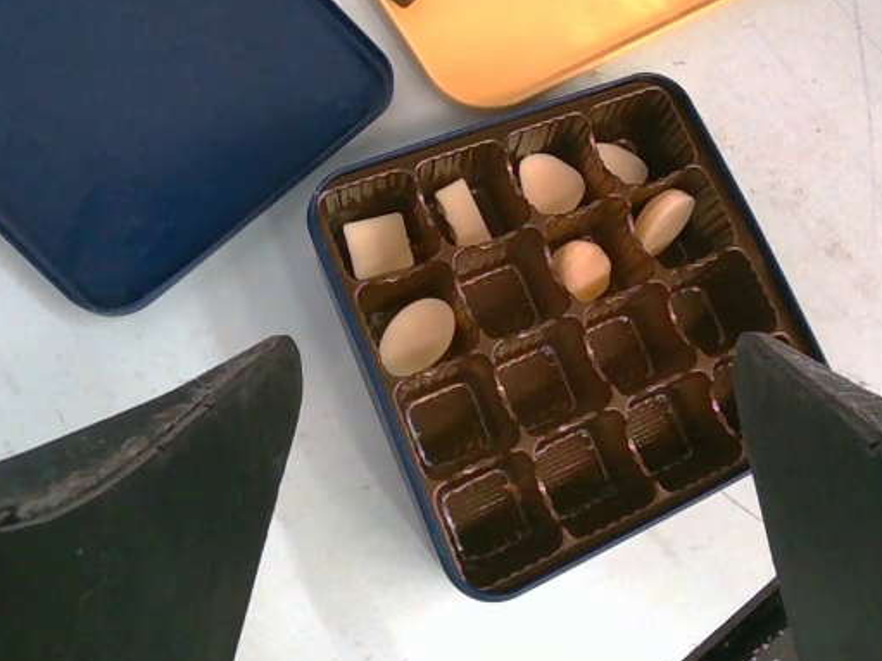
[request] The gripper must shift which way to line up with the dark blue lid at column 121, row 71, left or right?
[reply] left
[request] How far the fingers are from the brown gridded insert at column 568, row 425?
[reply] 7.3 inches
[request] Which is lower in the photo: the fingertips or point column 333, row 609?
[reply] point column 333, row 609
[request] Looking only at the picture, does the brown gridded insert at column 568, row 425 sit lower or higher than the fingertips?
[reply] lower
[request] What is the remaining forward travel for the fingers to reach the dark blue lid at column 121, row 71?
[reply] 8.6 inches
